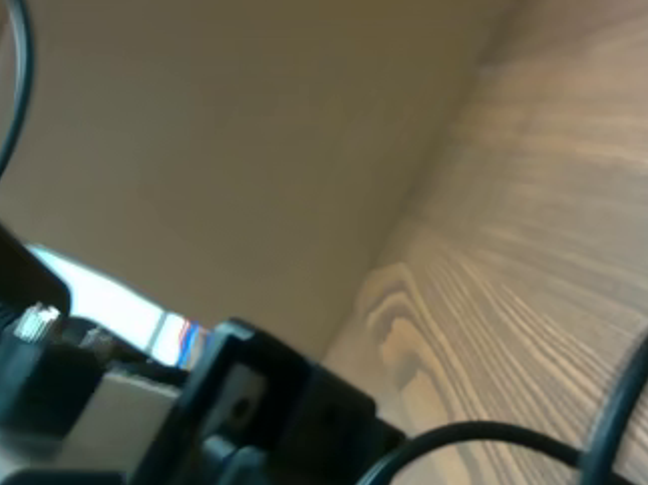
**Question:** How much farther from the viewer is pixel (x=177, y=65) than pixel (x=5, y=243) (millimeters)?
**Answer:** 715 millimeters.

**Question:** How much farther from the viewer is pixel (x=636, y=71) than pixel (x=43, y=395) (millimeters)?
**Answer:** 408 millimeters.

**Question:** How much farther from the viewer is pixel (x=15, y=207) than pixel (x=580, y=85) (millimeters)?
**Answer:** 329 millimeters.

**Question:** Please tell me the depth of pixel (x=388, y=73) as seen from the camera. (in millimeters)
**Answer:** 912 millimeters.

